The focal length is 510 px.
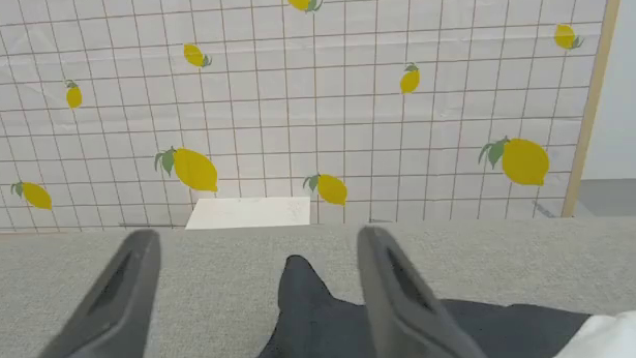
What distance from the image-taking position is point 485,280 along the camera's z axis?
1.200 ft

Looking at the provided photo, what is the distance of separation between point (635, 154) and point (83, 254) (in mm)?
1170

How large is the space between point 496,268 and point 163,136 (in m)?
0.71

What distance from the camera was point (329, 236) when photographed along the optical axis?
0.43 metres

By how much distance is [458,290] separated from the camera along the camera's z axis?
0.35 meters

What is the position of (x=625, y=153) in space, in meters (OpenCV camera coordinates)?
(0.645, -0.052, 1.187)

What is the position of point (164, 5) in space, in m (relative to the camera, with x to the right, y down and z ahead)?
(-0.257, -0.291, 0.842)

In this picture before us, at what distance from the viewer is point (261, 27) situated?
2.833 ft

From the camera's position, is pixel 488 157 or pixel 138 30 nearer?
pixel 138 30

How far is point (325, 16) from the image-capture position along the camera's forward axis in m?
0.86

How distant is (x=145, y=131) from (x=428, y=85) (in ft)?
1.68

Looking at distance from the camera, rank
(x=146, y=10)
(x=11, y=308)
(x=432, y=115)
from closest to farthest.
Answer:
(x=11, y=308) → (x=146, y=10) → (x=432, y=115)

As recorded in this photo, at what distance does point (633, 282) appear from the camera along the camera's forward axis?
1.199 ft

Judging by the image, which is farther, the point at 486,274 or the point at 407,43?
the point at 407,43

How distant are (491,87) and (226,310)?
2.360ft

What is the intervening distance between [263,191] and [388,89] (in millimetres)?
297

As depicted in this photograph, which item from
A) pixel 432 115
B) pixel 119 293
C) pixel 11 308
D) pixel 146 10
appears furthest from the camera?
pixel 432 115

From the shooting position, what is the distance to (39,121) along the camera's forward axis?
0.92 metres

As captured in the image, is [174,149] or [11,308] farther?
[174,149]

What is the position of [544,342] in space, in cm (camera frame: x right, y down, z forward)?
(12.0, 8.8, 28.9)

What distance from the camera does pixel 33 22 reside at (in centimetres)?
84.1

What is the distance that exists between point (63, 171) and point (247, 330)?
0.81 metres

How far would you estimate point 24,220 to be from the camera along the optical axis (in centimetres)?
101.2
